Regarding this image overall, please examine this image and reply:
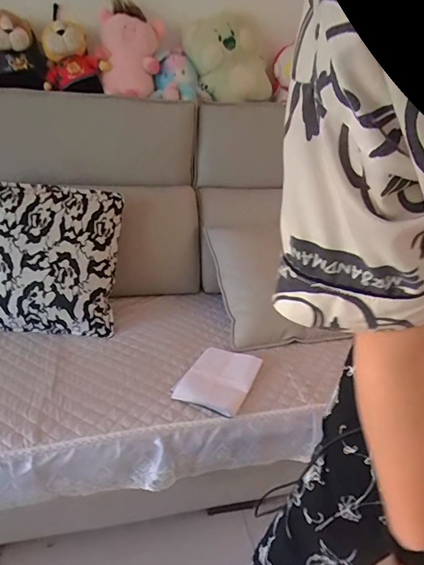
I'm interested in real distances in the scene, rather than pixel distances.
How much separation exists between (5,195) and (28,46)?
0.51 metres

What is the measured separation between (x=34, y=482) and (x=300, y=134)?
30.39 inches

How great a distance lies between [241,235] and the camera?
1.15m

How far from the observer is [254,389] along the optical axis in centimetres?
88.5

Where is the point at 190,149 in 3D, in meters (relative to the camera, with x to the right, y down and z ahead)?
(-0.067, -0.417, 1.274)

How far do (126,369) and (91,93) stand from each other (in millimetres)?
829

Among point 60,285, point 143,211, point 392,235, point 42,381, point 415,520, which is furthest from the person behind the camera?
point 143,211

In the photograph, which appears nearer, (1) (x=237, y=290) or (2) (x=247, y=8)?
(1) (x=237, y=290)

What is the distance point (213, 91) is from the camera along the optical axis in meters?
1.30

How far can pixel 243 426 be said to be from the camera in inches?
32.04

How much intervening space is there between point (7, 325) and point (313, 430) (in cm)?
80.6

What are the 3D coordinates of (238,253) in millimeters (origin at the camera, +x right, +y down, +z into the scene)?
(75, -81, 1128)

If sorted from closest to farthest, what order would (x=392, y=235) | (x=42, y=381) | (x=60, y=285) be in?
(x=392, y=235) → (x=42, y=381) → (x=60, y=285)

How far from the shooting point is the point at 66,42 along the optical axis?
1135 mm

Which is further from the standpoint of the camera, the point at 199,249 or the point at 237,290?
the point at 199,249

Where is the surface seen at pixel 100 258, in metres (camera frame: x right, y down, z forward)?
(-0.297, -0.063, 1.055)

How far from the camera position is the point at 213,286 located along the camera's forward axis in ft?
4.26

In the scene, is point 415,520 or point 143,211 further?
point 143,211

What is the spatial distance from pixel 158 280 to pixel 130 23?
0.75m

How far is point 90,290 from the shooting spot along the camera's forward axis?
1.04 metres

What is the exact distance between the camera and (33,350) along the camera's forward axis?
984 millimetres

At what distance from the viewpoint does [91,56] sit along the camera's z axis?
1254mm

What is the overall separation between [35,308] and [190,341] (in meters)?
0.41
